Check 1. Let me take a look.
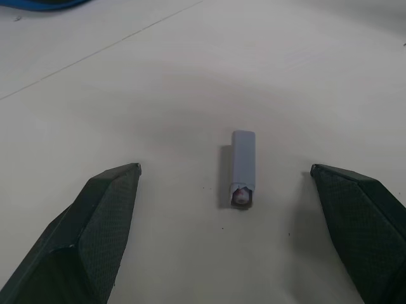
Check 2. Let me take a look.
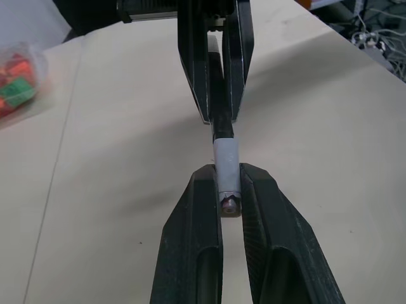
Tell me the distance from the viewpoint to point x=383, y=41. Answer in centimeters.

109.5cm

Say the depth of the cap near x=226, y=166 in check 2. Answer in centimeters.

9.4cm

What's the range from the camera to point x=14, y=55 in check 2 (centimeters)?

44.9cm

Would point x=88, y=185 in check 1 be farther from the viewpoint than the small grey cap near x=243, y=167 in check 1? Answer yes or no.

no

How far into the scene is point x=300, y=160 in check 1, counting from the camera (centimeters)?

11.0cm

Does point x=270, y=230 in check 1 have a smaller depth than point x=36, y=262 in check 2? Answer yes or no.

yes

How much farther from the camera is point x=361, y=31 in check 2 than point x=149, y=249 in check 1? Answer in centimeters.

104.8cm

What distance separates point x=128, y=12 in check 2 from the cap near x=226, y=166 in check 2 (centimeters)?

10.6cm

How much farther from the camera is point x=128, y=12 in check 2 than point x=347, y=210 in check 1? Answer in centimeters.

6.1cm

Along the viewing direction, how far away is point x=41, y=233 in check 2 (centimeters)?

24.7cm

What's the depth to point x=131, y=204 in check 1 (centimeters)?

9.2cm

